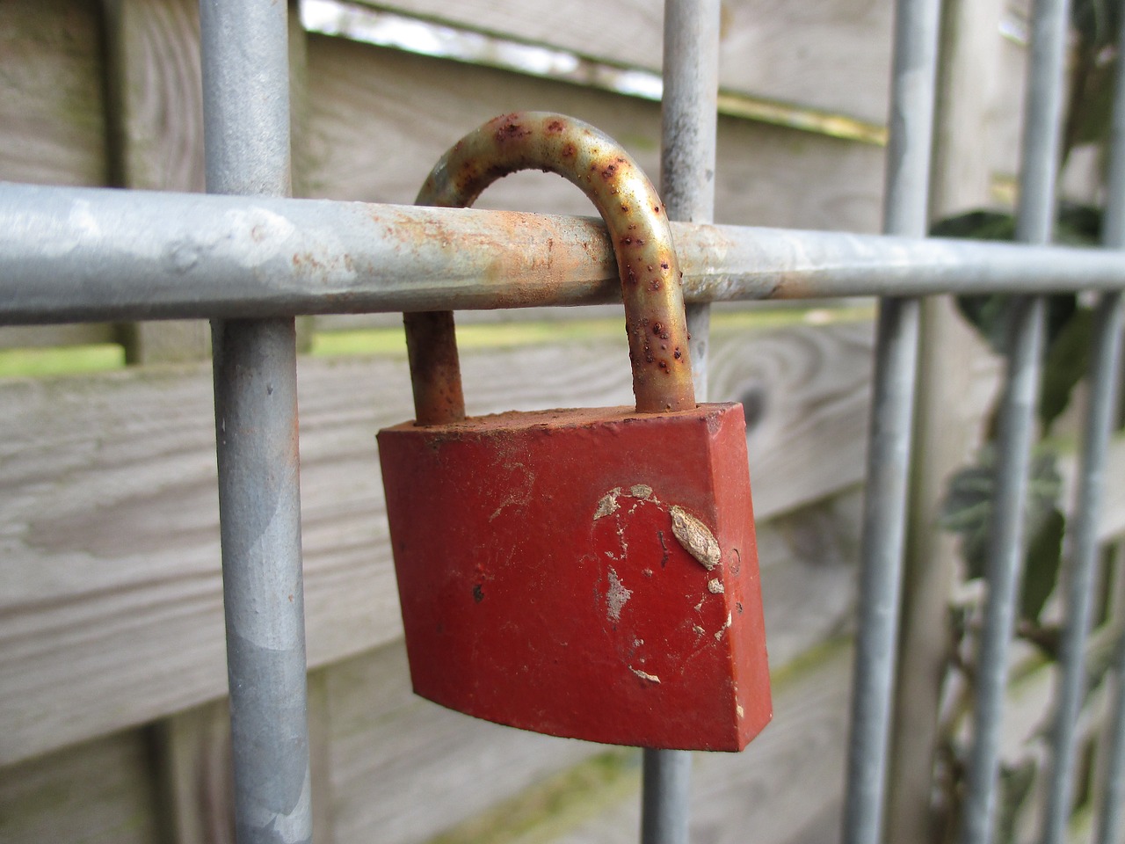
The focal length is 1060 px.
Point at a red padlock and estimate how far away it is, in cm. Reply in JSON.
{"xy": [581, 505], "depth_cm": 11.3}
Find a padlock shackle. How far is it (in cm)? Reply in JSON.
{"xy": [627, 237], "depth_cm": 11.1}
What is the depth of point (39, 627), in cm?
14.8
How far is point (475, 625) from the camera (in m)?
0.12
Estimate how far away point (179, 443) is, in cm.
15.6
